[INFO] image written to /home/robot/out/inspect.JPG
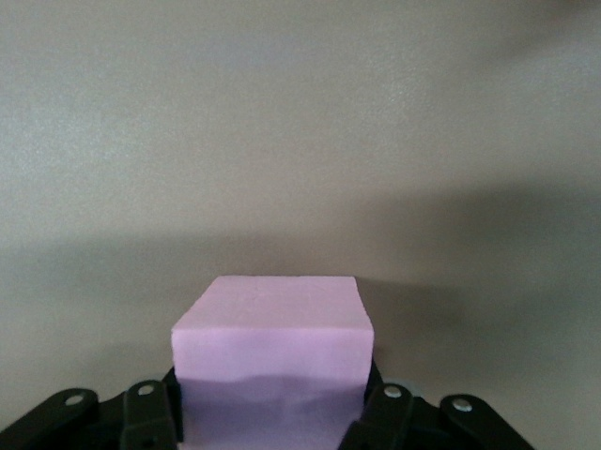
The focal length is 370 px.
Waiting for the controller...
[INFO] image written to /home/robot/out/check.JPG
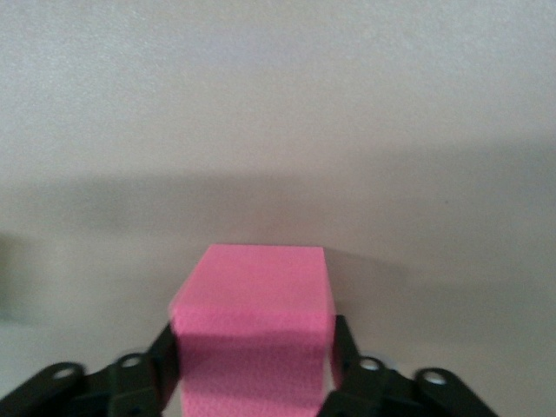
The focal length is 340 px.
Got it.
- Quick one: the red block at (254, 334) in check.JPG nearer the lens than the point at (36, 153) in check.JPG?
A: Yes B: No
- A: Yes
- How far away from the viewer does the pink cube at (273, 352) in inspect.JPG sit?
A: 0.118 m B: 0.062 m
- A: 0.118 m
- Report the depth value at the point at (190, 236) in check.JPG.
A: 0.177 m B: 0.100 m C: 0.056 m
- A: 0.177 m
